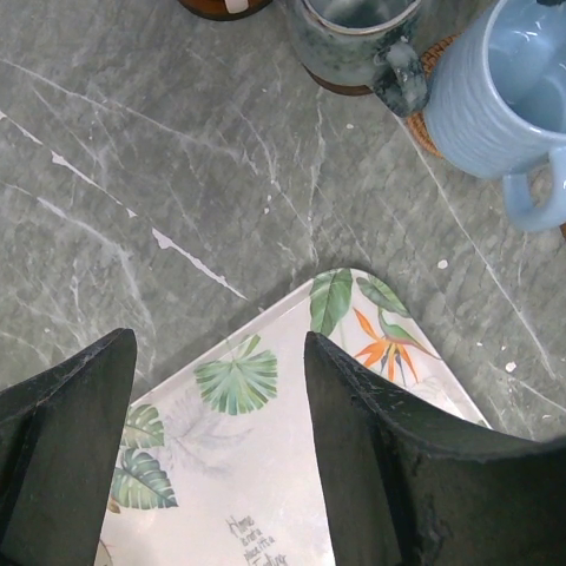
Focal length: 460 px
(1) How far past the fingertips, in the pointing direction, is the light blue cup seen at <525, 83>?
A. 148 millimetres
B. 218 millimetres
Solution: B
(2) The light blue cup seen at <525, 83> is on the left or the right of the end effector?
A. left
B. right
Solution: B
